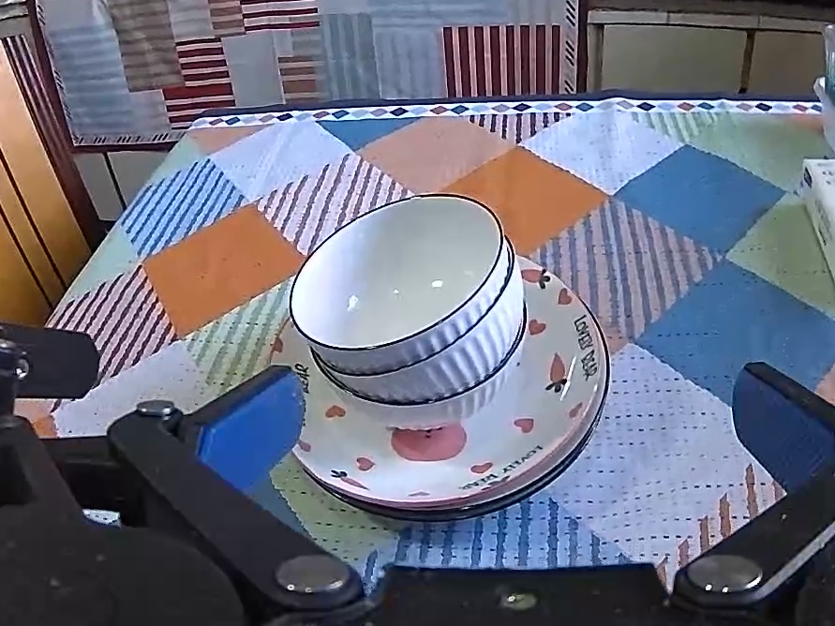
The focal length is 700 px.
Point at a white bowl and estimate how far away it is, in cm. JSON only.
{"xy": [418, 269], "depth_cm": 35.1}
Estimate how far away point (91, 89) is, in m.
1.516
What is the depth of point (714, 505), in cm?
36.5
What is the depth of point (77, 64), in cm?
147.7
